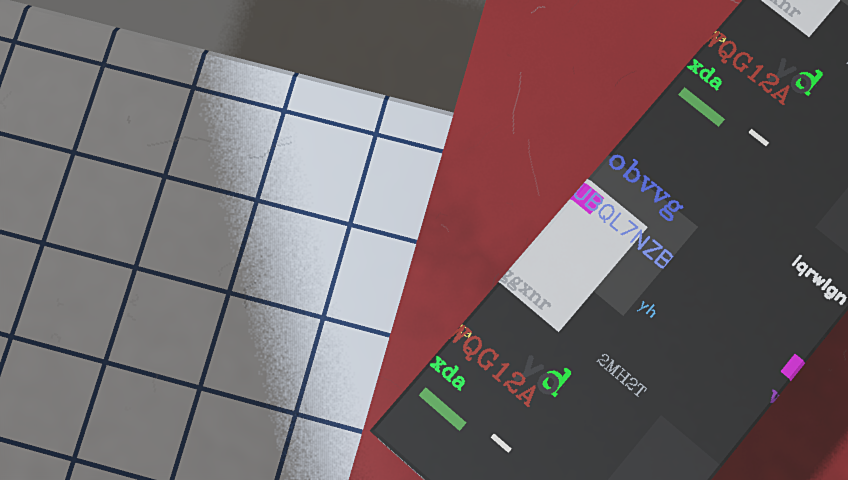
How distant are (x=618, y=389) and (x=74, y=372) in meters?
0.182

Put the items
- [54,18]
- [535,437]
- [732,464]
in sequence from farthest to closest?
1. [54,18]
2. [732,464]
3. [535,437]

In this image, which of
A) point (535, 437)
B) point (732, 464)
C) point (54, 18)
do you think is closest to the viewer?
point (535, 437)

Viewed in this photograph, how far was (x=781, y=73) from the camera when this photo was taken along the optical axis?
284mm

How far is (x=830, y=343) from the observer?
1.211 ft

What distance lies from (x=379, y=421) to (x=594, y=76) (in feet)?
0.537

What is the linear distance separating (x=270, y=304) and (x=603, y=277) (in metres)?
0.134

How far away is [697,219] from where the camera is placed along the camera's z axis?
0.277m

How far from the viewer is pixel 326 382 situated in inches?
14.56

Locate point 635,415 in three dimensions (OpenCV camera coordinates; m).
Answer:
(0.047, 0.039, 0.268)

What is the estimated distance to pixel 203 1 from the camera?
132.0cm

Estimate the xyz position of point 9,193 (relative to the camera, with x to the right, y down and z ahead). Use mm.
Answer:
(-131, -15, 383)

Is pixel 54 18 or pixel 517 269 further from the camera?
pixel 54 18

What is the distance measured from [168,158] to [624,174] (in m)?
0.166

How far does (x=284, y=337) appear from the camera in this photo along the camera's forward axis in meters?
0.373

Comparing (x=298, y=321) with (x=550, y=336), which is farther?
(x=298, y=321)

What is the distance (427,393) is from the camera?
269mm

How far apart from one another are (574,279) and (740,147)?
0.050m

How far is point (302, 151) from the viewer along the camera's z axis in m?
0.385

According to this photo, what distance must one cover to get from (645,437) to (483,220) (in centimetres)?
12.5

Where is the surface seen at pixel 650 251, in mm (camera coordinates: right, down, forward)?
(52, 3, 275)

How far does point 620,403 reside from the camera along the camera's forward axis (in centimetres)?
26.9
